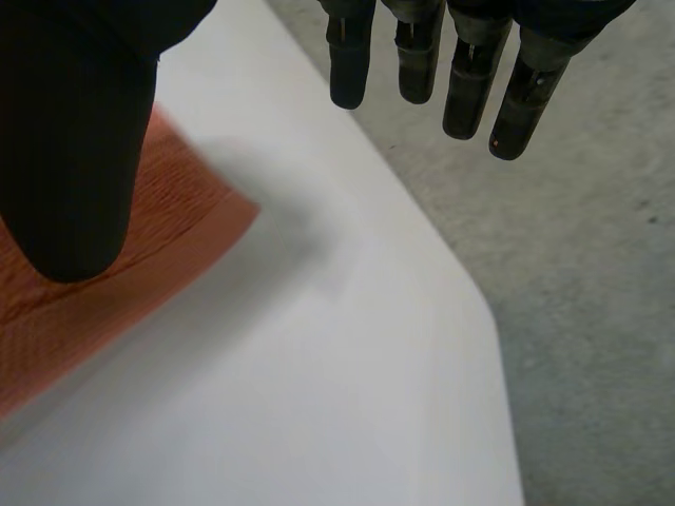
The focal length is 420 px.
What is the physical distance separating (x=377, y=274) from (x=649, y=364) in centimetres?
45.8

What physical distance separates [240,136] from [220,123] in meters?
0.015

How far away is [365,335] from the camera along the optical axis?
238mm

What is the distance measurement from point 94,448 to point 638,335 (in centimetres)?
61.0

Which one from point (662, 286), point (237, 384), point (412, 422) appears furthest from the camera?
point (662, 286)

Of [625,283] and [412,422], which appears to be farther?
[625,283]

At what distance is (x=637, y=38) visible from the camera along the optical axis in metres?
0.410

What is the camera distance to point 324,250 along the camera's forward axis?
0.833 feet

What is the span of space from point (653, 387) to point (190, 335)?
0.628 metres

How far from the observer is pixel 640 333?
51.7 centimetres

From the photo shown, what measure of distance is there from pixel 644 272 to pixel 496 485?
362mm

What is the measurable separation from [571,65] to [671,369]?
1.310 ft

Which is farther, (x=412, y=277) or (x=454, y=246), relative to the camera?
(x=454, y=246)

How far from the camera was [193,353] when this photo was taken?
0.144 m

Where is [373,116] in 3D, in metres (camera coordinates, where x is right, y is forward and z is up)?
(0.049, 0.510, 0.163)

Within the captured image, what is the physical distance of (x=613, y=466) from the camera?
0.597 meters

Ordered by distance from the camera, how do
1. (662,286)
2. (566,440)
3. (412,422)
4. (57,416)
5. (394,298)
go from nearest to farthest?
(57,416) < (412,422) < (394,298) < (662,286) < (566,440)

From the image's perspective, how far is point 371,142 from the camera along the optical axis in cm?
49.1

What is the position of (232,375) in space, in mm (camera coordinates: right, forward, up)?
(-37, 151, -46)

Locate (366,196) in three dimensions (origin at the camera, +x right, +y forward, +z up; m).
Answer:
(0.029, 0.364, 0.046)

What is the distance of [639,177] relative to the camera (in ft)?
1.499

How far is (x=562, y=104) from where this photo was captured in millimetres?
451

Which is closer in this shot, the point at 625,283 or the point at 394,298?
the point at 394,298
